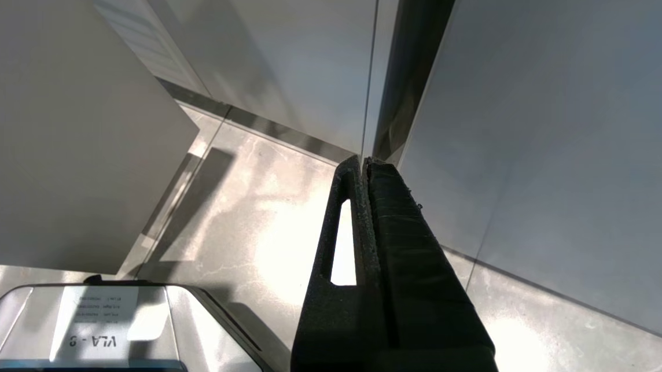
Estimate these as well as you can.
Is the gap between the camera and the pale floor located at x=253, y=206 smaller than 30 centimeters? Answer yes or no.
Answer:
no
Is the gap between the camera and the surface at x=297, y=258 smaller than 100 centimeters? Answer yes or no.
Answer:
yes
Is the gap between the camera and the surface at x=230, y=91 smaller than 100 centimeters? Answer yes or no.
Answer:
yes
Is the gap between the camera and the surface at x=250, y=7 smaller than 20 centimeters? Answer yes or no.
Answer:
no
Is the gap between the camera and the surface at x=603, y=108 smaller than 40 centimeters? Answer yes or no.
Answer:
yes
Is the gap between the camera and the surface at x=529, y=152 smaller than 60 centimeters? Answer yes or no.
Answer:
yes
